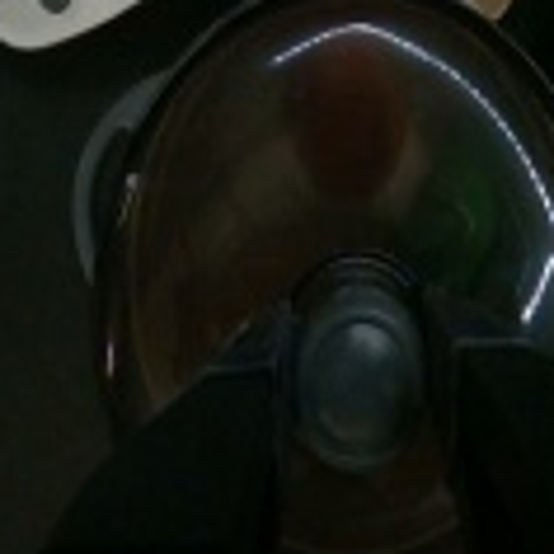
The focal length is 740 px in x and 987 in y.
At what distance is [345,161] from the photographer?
0.138 metres

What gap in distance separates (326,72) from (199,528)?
7.7 centimetres

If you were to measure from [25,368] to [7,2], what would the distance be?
0.306 feet

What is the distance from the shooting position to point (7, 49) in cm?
24.8

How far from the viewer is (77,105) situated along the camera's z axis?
24.9 centimetres

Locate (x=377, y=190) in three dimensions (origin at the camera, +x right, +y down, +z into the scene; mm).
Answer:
(19, -12, 138)

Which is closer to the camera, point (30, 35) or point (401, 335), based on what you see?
point (401, 335)

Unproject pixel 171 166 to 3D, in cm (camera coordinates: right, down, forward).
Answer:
(-2.0, -1.6, 14.2)

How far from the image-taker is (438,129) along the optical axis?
13.5cm

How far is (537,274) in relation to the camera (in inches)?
5.40

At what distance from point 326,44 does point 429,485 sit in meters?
0.064

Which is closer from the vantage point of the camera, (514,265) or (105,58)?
(514,265)

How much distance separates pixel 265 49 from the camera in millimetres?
137

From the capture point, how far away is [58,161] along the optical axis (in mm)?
251

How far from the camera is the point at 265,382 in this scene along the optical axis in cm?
10.9

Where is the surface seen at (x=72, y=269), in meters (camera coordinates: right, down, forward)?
(-0.069, -0.002, 0.255)

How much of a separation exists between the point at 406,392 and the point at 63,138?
0.166 m

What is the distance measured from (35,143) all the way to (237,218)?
13.5cm

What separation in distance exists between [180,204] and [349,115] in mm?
35

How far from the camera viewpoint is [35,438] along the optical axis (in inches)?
10.34

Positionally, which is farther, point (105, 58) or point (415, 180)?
point (105, 58)
